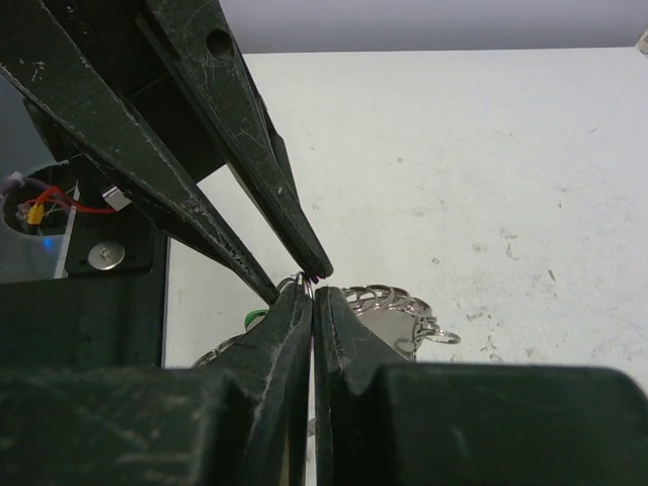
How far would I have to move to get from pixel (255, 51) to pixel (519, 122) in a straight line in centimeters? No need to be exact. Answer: 39
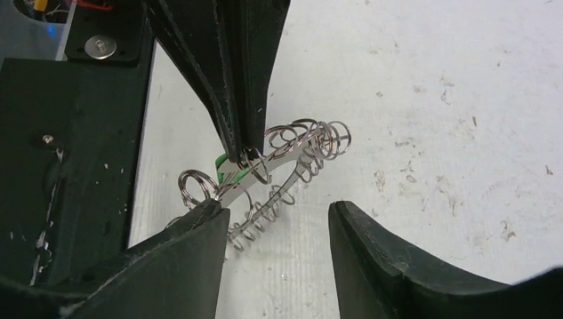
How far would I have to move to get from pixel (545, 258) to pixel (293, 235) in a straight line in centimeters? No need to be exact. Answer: 25
